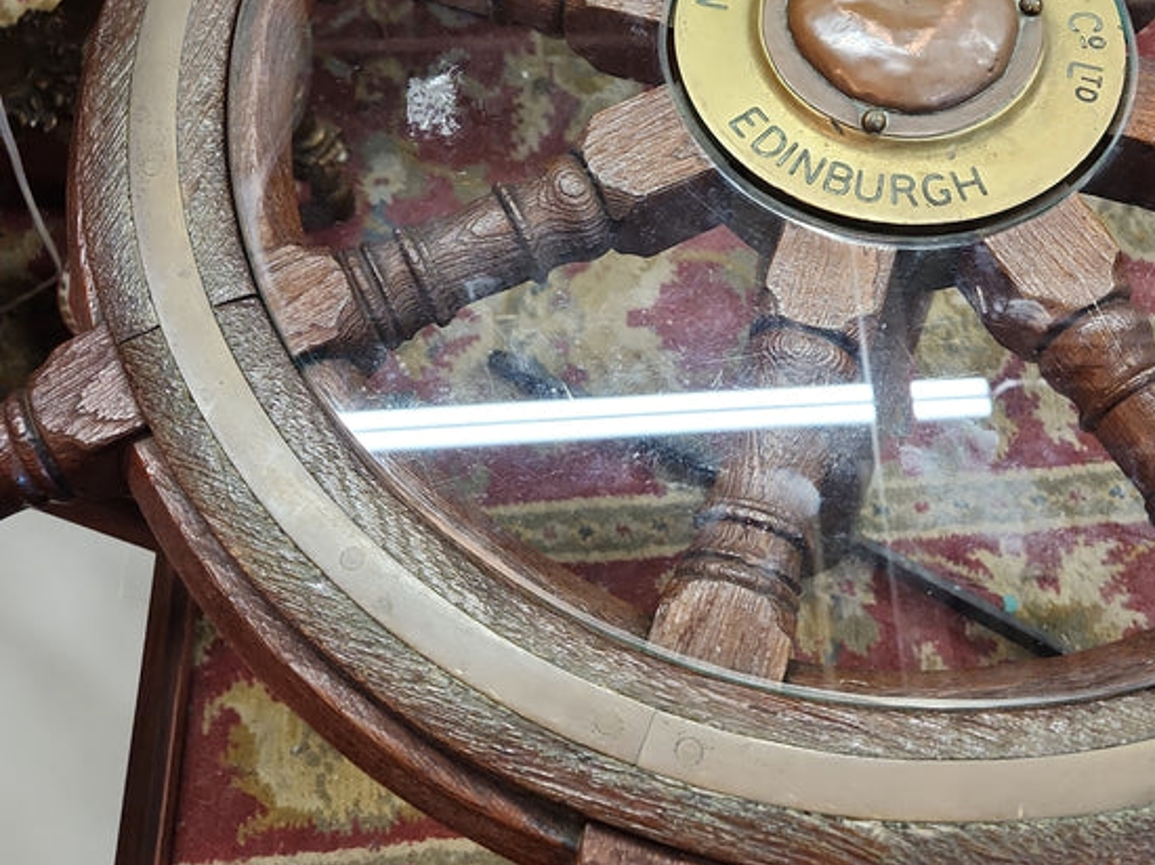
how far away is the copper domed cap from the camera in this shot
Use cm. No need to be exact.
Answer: ~112 cm
